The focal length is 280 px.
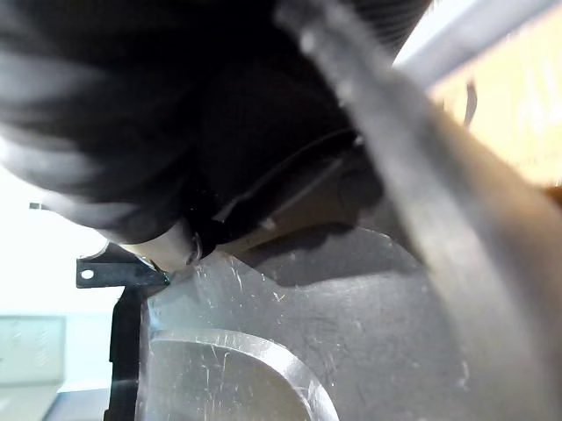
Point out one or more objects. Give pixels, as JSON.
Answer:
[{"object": "scratched shell", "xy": [290, 352]}]

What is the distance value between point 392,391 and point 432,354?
0.67 inches

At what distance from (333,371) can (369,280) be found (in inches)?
1.16

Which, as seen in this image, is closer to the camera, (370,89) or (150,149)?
(150,149)

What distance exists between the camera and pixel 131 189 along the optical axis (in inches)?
2.88

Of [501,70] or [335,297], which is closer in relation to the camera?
[335,297]

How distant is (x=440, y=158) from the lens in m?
0.06

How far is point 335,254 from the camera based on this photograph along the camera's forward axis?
78 millimetres

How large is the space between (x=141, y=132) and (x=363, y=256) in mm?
64

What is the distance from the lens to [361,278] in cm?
7.6

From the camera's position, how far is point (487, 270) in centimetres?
5.2

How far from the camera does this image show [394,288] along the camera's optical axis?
0.07 meters

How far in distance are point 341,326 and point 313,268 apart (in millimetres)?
19

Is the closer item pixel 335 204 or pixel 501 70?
pixel 335 204

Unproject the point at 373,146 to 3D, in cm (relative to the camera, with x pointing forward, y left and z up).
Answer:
(6.5, -2.5, 1.8)

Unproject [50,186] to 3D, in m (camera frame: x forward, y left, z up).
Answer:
(0.065, 0.051, 0.009)

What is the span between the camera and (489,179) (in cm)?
5.5

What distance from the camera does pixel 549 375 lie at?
4.4cm
